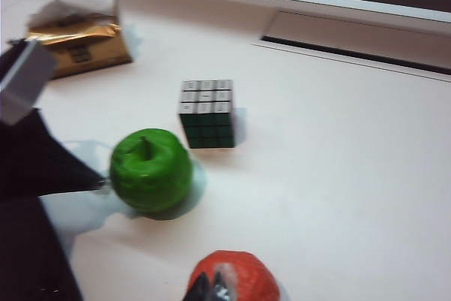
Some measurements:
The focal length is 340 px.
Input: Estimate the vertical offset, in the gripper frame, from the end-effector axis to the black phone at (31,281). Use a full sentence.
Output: In the tool frame, the up-or-down offset from the tool line to the black phone at (31,281) is 18.3 cm down.
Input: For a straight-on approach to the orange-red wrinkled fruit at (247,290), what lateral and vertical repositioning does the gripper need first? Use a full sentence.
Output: Relative to where the gripper currently aims, the orange-red wrinkled fruit at (247,290) lies 0.9 cm right and 12.5 cm down.
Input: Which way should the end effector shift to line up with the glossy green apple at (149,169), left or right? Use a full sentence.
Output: With respect to the fingers, the glossy green apple at (149,169) is located on the left.
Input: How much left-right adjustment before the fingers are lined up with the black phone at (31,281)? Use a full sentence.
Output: The left/right gap between the gripper fingers and the black phone at (31,281) measures 18.6 cm left.
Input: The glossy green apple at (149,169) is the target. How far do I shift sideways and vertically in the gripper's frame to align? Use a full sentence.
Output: To center the glossy green apple at (149,169) on the tool axis, the gripper moves 8.0 cm left and 9.7 cm down.
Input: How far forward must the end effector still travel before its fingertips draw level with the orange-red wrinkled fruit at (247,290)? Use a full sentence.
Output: The gripper's remaining advance to be level with the orange-red wrinkled fruit at (247,290) is 8.7 cm.
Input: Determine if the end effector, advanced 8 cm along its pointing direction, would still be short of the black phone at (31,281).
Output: yes
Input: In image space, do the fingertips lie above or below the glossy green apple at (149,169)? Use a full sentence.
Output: In the image, the fingertips are below the glossy green apple at (149,169).
